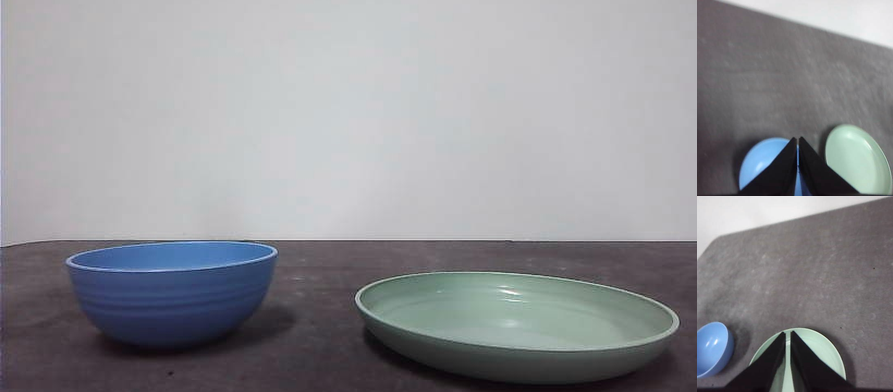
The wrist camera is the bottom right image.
Left or right: where is the plate at pixel 825,353 relative to the jaws?
right
How far away from the fingertips is the bowl at pixel 707,349, in mm?
438
So how far away from us is the plate at pixel 825,353 in this picture, in mm?
349
wrist camera vertical offset from the gripper's centerline to the plate at pixel 825,353
Use mm. Positive means down.
160
